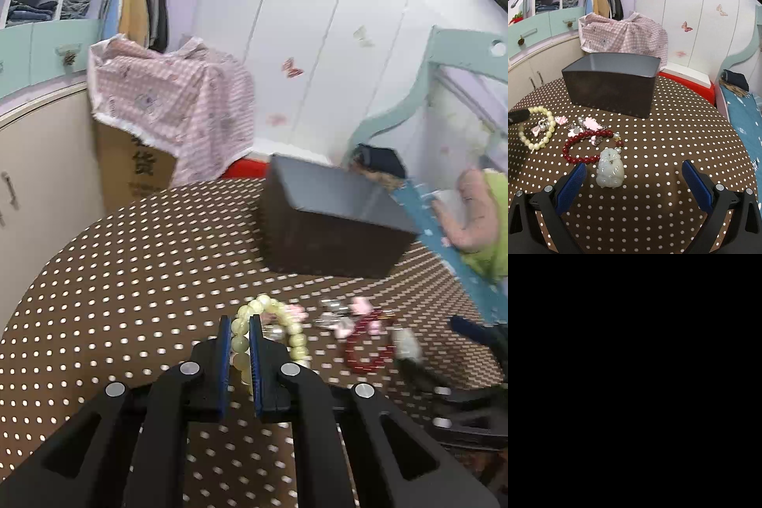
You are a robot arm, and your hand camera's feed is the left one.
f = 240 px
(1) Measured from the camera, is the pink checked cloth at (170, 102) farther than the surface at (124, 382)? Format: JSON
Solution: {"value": true}
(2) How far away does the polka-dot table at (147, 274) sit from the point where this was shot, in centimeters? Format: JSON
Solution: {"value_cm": 18}
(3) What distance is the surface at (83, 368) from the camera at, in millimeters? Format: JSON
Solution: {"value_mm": 112}
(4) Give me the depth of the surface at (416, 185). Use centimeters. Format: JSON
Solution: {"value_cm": 144}
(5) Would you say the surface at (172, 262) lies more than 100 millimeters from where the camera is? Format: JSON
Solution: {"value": true}
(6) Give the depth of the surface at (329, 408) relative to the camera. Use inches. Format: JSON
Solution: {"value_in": 2}
